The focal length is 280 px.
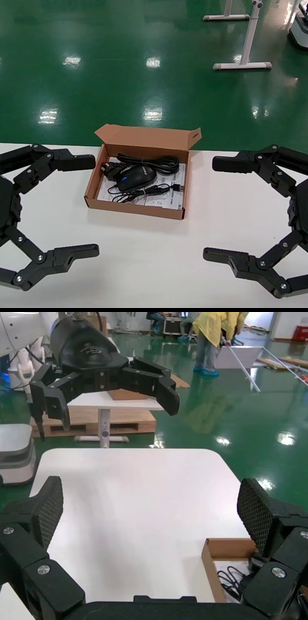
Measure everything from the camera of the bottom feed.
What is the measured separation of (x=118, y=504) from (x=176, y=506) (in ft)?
0.468

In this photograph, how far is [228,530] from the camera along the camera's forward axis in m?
0.640

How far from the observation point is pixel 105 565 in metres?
0.534

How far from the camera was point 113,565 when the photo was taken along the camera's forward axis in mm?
536

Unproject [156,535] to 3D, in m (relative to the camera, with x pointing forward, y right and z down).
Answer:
(0.611, 0.005, 0.152)

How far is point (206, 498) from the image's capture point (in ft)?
2.404

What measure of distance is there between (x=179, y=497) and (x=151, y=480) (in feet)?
0.333

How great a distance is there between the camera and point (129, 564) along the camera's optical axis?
0.542 meters

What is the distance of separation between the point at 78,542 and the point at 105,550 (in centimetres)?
6.1

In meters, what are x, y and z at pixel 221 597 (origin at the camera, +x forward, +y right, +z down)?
(0.474, 0.113, 0.221)

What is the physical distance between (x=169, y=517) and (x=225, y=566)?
16.6 cm

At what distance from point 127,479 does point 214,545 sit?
12.65 inches

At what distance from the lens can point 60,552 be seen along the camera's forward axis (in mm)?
551

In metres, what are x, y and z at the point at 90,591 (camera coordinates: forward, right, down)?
(0.485, -0.112, 0.222)

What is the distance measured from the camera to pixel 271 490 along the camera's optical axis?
2.301m

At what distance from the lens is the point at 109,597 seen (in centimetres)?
47.8

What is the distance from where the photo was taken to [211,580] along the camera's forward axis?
1.689 feet

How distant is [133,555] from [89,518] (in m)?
0.146
